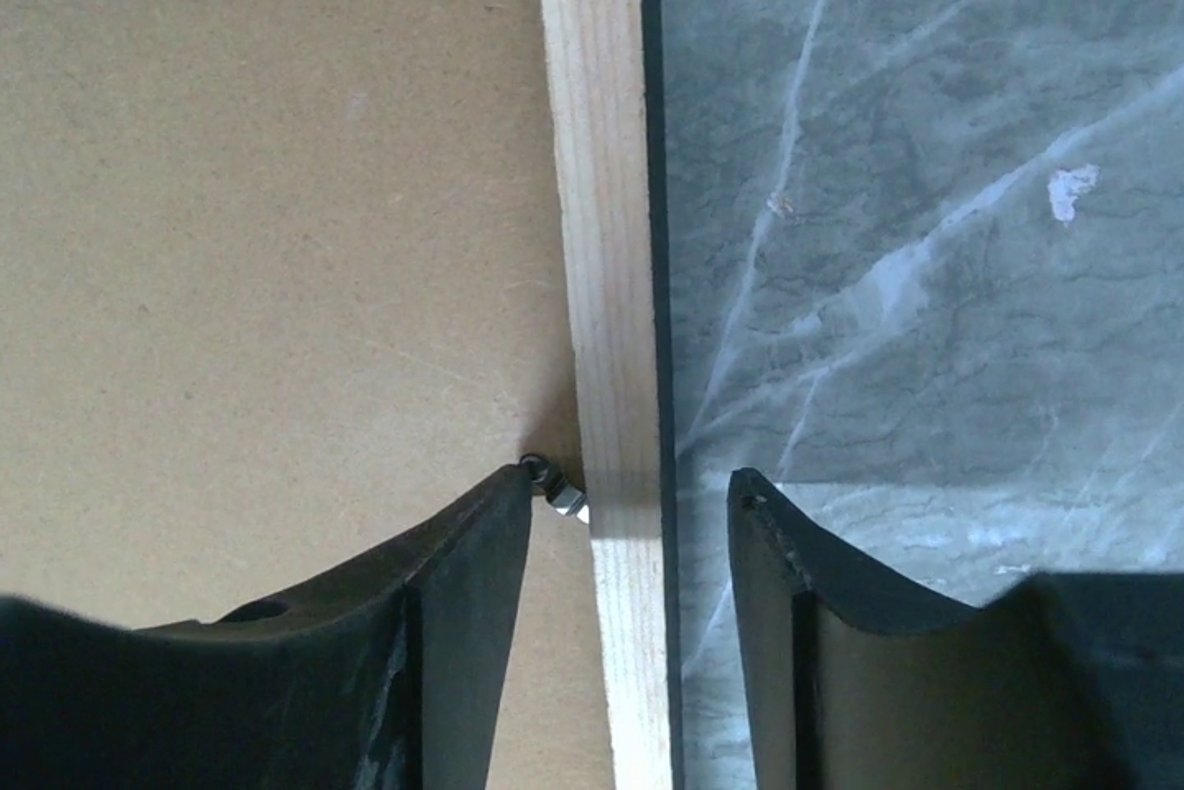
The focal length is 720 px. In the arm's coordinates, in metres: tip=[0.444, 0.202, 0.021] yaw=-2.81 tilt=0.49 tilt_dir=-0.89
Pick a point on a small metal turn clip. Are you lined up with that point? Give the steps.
Small metal turn clip: at (564, 494)
Where the gripper would land: (630, 481)
Offset right in the image ≈ -0.017 m
Offset up in the image ≈ -0.010 m
Image right, in the arm's axes = (cos(yaw), sin(yaw)) = (cos(-2.81), sin(-2.81)) = (-0.946, -0.326)
Image up, in the arm's axes = (-sin(yaw), cos(yaw)) = (0.326, -0.946)
Move = offset right · image right + offset up · image up = -0.017 · (-0.946, -0.326) + (-0.010) · (0.326, -0.946) = (0.013, 0.015) m
New position = tip + move = (0.444, 0.202) + (0.013, 0.015) = (0.457, 0.217) m
Distance to move = √(0.013² + 0.015²) = 0.01985 m
Lined up (within 0.02 m)? 0.01985 < 0.02, so yes
